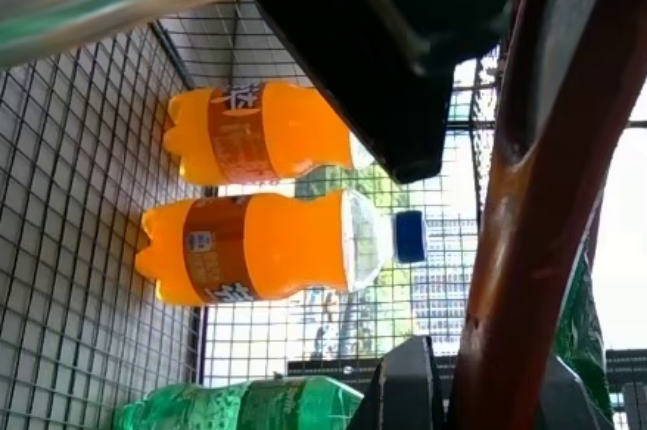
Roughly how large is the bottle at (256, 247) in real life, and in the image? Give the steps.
Real size ≈ 16.1 cm
Endpoints: (136, 257), (424, 234)
Size in the image = √((424 - 136)² + (257 - 234)²) = 289 px
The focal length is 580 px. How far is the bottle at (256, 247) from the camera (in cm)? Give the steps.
Distance = focal length × real size / size in the image = 580 × 16.1 / 289 = 32.3 cm
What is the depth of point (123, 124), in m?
0.314
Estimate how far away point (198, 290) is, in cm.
32.5
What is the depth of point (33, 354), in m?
0.236
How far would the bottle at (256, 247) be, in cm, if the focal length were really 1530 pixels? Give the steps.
Distance = focal length × real size / size in the image = 1530 × 16.1 / 289 = 85.2 cm
